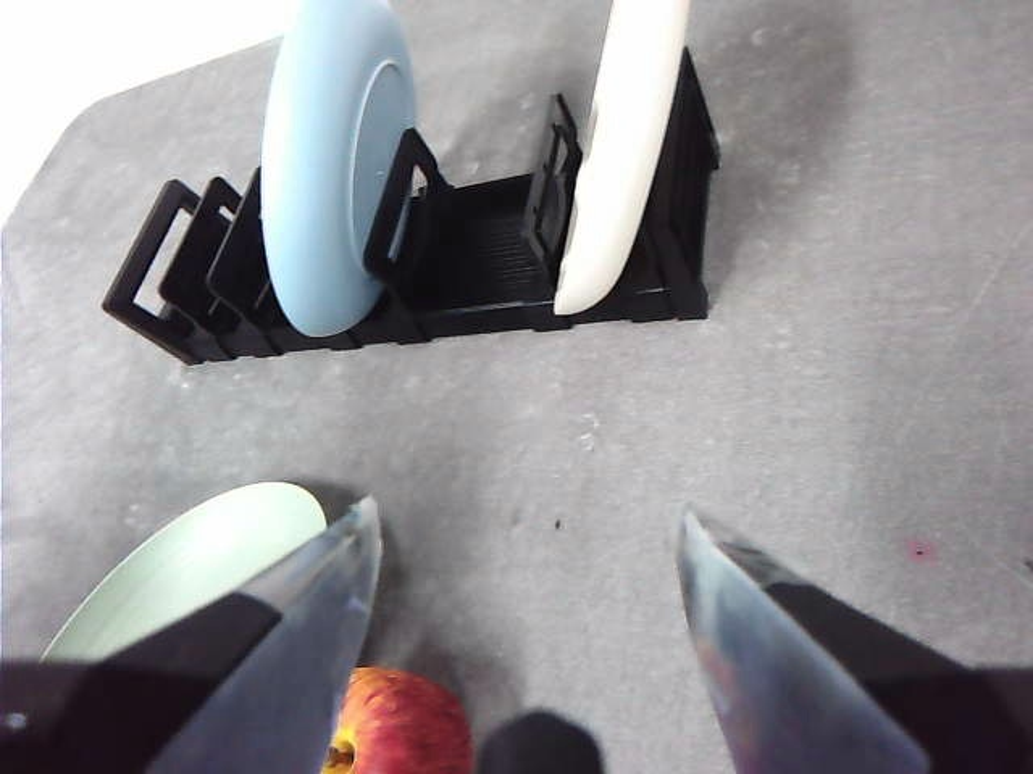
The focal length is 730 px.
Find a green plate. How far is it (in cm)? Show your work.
Location: (194, 565)
Edge pixels: (45, 653), (305, 490)
Size in pixels = √((305 − 45)² + (653 − 490)²) = 307 px
Actual size ≈ 18.1 cm
Depth = focal length × actual size / size in pixels = 730 × 18.1 / 307 = 43.0 cm
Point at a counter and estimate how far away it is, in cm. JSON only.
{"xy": [872, 371], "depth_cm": 33.1}
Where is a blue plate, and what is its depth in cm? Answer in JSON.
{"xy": [331, 162], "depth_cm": 33.7}
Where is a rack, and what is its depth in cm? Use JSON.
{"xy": [468, 258], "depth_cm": 47.5}
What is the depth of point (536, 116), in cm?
52.8
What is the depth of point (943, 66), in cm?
39.4
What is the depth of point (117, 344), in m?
0.617
